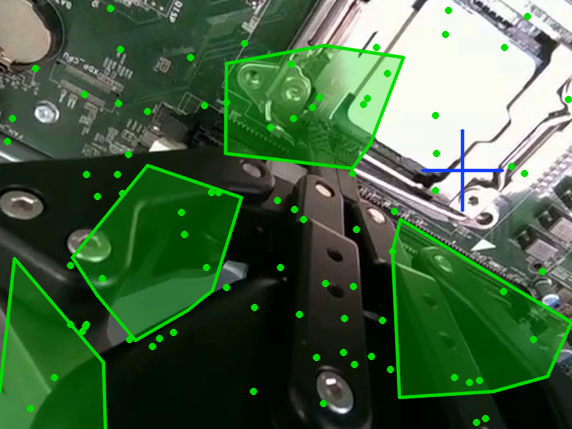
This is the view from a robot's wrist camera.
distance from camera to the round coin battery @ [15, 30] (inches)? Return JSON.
{"estimate_in": 5.3}
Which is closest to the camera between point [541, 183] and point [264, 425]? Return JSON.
{"estimate": "point [264, 425]"}
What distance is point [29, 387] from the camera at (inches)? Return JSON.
{"estimate_in": 2.5}
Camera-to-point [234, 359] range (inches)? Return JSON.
{"estimate_in": 2.8}
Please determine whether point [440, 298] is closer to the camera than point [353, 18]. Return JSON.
{"estimate": true}
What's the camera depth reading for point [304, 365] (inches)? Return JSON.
{"estimate_in": 2.6}
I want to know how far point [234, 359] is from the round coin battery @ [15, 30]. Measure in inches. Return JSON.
{"estimate_in": 4.8}
